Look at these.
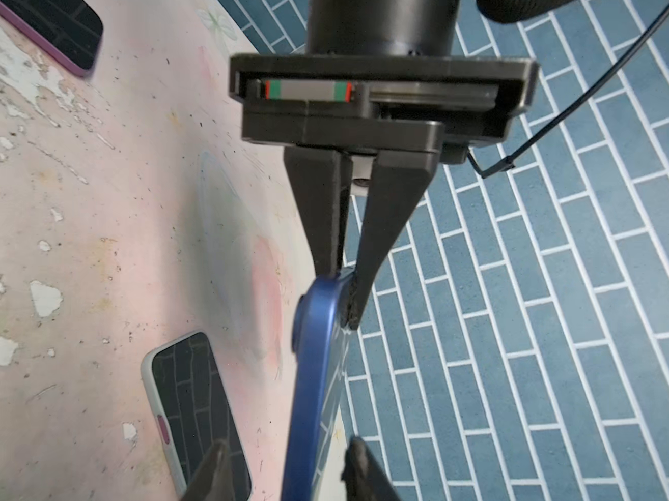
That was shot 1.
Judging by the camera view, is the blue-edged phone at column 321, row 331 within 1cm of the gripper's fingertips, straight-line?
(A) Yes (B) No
(B)
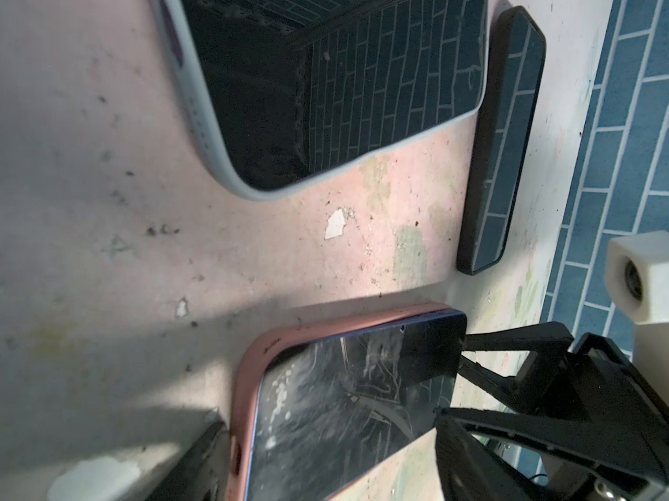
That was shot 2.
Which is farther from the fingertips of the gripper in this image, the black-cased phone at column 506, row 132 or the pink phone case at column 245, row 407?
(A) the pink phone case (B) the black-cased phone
(B)
